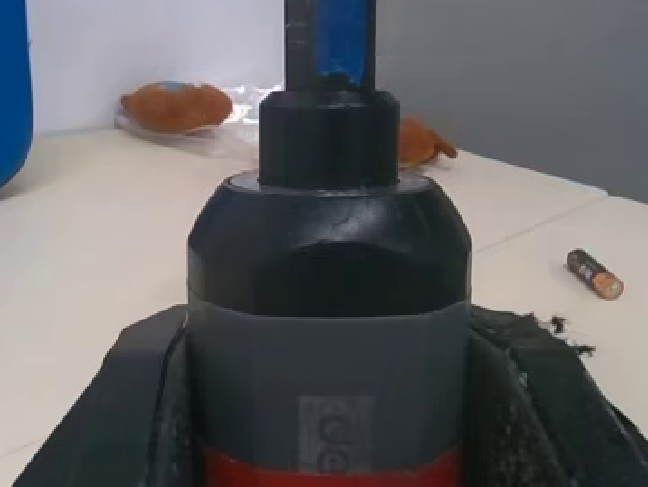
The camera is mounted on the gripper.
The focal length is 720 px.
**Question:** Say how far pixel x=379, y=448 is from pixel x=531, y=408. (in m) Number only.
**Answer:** 0.017

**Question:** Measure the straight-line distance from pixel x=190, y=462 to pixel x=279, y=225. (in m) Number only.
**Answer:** 0.030

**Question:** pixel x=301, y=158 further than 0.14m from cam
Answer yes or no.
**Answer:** No.

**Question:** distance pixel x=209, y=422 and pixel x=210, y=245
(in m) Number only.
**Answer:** 0.021

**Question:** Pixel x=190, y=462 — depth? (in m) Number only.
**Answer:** 0.082

